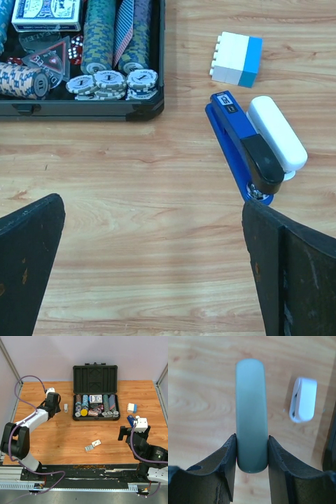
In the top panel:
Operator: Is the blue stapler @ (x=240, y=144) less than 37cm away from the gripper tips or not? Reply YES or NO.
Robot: YES.
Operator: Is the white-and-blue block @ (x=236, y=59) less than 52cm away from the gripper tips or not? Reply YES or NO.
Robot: YES.
